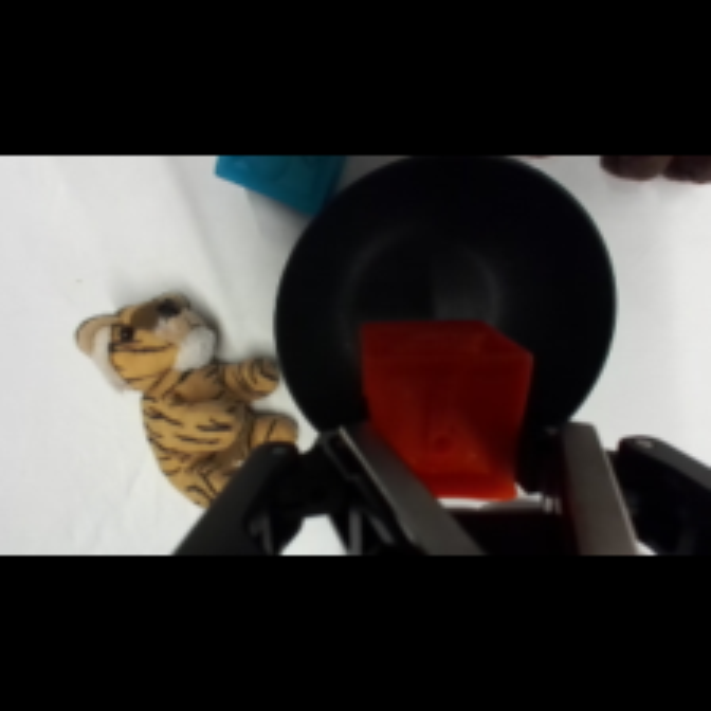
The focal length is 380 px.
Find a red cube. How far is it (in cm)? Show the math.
Pixel: (445, 401)
Edge pixels: (369, 411), (522, 411)
Apparent span = 522 - 369 = 153 px
Real span: about 5.0 cm
Distance from the camera = focal length * real span / apparent span = 380 * 5.0 / 153 = 12.4 cm
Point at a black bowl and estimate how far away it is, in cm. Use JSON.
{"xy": [445, 255], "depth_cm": 24.5}
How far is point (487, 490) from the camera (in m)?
0.13
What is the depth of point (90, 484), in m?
0.31
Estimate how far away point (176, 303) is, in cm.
23.9
